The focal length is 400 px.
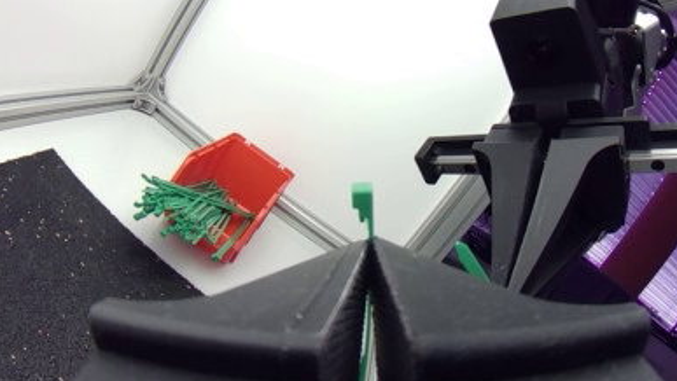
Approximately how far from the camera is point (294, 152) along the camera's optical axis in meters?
0.85

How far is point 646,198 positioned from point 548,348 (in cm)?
314.9

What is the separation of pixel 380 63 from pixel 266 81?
0.802 feet

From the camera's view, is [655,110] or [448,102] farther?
[655,110]

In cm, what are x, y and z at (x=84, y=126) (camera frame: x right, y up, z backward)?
(-47.9, 10.3, -63.0)

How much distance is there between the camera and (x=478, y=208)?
0.78 metres

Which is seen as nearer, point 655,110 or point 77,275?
point 77,275

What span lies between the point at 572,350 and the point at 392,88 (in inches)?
30.52

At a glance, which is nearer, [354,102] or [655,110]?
[354,102]

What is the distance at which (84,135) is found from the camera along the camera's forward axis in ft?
2.01

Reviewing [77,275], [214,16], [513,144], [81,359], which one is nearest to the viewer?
[513,144]

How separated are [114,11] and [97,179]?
0.32m

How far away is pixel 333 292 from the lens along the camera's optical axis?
0.07 m

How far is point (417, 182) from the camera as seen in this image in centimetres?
82.2

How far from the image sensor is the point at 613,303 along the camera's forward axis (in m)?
0.94

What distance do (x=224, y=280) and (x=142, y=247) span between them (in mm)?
136

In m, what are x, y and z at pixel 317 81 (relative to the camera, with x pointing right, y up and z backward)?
(-0.045, 0.224, -0.795)

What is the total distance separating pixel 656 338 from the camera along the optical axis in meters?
2.48

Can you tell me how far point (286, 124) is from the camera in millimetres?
832

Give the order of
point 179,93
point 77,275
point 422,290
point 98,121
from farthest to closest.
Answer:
1. point 179,93
2. point 98,121
3. point 77,275
4. point 422,290

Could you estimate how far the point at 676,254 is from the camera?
2.34 metres

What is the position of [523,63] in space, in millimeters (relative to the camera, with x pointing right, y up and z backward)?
(87, 58, -164)

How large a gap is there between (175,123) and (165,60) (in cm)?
14.8
